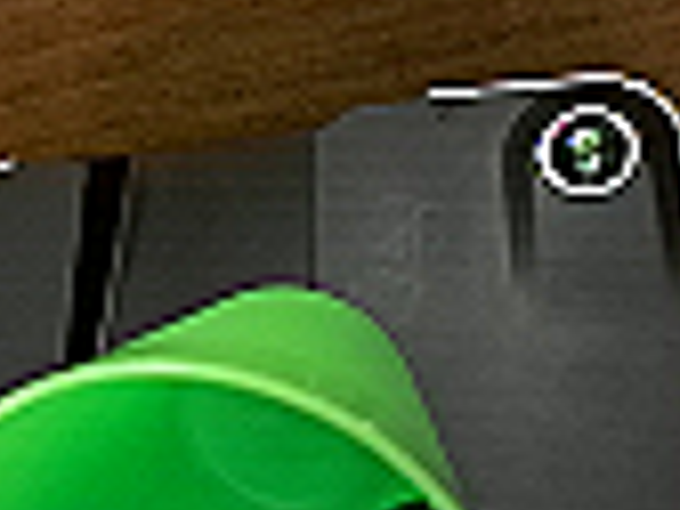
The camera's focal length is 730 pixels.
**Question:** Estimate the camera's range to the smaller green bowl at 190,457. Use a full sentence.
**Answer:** The smaller green bowl at 190,457 appears at a camera distance of 7.2 inches.

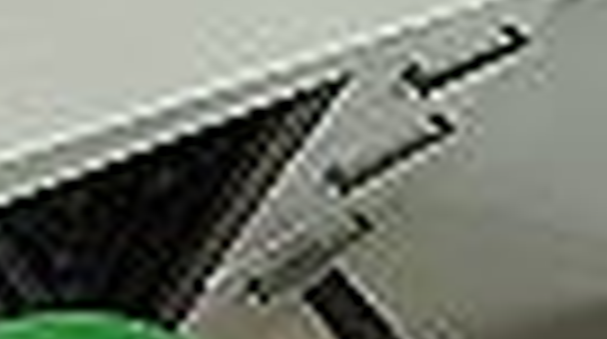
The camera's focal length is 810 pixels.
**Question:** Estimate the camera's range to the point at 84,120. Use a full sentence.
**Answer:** The point at 84,120 appears at a camera distance of 16.3 inches.

